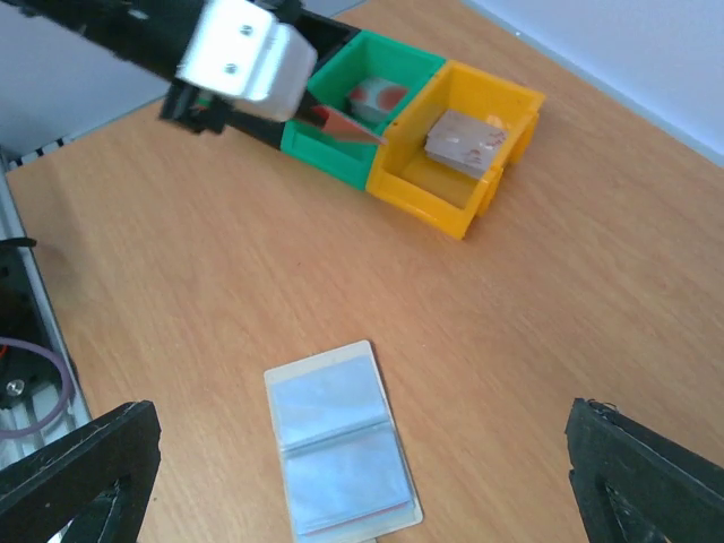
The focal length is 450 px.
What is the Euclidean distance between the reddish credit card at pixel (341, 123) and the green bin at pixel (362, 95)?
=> Roughly 26.7 cm.
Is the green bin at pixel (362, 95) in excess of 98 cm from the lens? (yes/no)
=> no
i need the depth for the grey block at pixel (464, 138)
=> 52.3 cm or so.
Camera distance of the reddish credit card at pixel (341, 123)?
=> Roughly 32.5 cm from the viewpoint.
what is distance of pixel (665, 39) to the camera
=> Depth: 50.3 cm.
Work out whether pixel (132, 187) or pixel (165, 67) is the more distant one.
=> Pixel (132, 187), it's more distant.
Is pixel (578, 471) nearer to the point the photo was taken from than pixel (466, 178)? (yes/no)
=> yes
